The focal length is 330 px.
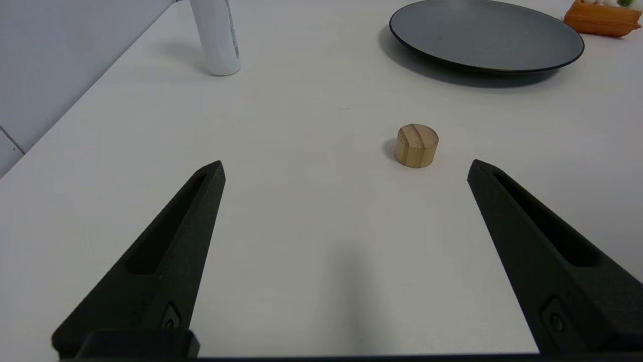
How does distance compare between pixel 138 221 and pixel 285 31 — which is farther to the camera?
pixel 285 31

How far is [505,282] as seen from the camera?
0.189 m

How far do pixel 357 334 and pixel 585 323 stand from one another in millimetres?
120

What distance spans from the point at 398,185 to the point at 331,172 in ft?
0.172

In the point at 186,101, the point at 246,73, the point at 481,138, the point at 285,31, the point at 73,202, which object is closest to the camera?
the point at 73,202

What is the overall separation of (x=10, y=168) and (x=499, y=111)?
0.439m

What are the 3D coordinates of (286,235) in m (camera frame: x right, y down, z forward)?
(-0.027, 0.033, 0.214)

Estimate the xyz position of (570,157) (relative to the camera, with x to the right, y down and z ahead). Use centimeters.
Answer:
(20.4, -2.4, 26.8)

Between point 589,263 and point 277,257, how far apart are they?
0.159 m

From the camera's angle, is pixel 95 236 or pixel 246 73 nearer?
pixel 95 236

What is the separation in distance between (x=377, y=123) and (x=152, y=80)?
25.7 cm

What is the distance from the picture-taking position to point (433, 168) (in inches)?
10.21

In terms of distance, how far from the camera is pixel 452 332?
16.9 centimetres

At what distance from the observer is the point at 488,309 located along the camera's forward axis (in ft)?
0.584

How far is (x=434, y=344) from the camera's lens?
16.5 centimetres

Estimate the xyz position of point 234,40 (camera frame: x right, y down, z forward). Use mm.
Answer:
(-100, -158, 351)

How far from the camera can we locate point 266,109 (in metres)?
0.319

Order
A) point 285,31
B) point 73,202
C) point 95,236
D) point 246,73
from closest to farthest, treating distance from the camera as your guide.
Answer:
point 95,236 < point 73,202 < point 246,73 < point 285,31

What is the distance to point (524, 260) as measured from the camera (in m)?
0.087

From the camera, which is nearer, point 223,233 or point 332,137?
point 223,233

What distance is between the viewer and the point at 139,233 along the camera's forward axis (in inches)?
8.49

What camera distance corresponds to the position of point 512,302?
7.12 inches

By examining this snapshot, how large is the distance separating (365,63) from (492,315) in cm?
30.8
